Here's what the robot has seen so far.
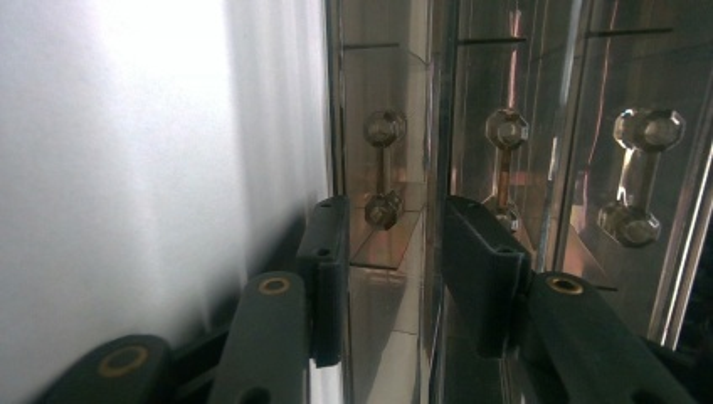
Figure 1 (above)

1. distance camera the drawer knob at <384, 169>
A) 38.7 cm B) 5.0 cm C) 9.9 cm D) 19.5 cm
C
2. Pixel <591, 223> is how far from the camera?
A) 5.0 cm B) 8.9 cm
B
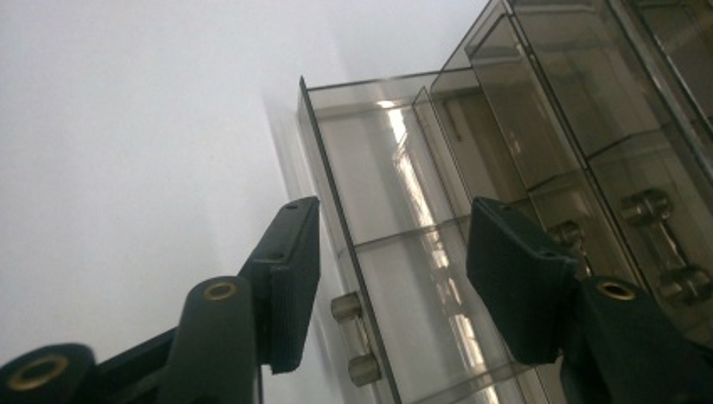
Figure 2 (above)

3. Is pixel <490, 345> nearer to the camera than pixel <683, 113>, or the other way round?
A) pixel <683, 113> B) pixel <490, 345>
A
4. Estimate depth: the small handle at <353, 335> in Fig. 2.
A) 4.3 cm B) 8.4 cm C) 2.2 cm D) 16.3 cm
D
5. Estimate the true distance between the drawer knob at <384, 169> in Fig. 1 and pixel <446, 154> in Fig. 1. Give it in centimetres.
1.7 cm
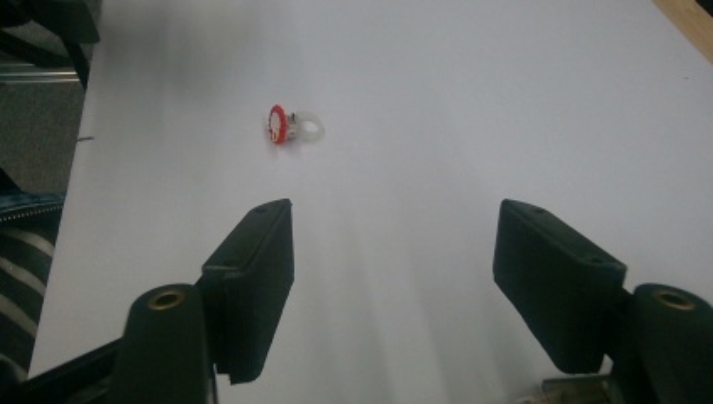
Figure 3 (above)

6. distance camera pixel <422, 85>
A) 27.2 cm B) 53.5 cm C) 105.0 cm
A
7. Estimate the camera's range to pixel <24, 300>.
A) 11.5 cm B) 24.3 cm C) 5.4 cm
B
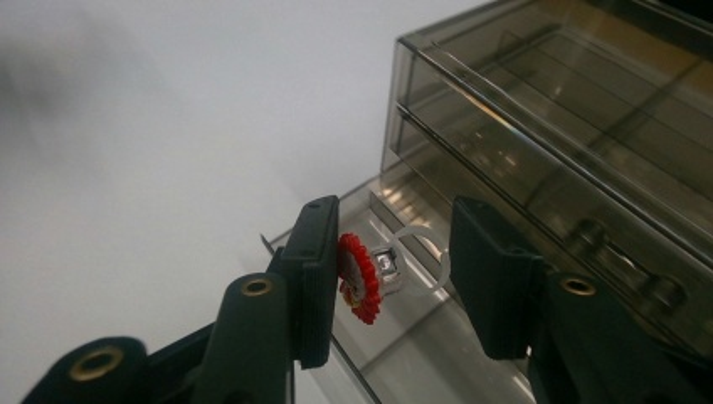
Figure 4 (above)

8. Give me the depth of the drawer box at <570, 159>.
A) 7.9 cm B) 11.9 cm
B
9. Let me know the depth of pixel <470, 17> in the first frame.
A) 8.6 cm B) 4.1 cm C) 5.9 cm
A
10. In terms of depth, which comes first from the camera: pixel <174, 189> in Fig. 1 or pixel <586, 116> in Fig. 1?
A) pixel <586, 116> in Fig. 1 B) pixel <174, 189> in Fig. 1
B
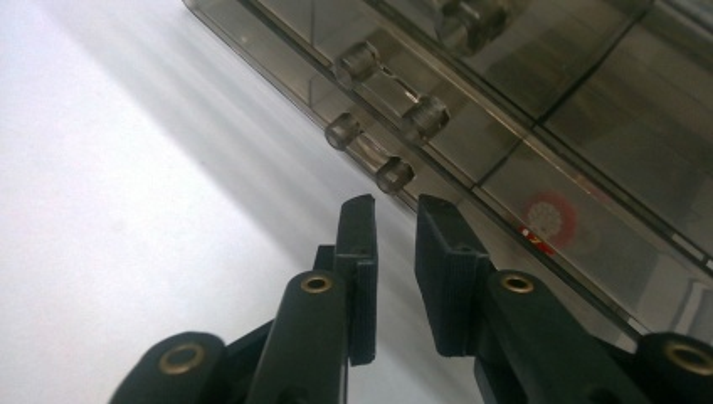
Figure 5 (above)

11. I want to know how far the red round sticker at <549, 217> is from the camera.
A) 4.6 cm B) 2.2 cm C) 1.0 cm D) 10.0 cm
D
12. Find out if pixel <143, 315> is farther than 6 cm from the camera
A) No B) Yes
B
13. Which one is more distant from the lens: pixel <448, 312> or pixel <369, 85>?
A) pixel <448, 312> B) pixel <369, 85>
B
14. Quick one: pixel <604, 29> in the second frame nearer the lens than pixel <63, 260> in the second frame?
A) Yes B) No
A
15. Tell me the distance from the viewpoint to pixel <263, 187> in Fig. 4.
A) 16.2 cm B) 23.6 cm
B
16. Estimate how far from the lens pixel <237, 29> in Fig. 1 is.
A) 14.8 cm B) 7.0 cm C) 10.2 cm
B
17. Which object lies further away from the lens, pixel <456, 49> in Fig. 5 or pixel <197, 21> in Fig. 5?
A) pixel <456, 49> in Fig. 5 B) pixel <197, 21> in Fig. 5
B
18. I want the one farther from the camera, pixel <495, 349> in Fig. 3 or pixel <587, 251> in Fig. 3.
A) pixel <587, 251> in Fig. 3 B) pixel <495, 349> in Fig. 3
B
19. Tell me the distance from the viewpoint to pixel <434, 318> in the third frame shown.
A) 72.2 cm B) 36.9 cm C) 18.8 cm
C
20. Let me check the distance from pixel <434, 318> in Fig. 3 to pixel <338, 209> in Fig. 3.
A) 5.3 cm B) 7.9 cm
B
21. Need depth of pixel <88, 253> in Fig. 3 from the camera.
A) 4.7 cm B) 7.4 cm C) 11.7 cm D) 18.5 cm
D
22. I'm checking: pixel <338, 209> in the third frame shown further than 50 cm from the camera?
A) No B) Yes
A
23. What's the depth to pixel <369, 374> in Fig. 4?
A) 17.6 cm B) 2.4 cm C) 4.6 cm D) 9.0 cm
A
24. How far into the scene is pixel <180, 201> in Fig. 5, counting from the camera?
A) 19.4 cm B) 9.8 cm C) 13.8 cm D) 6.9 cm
C
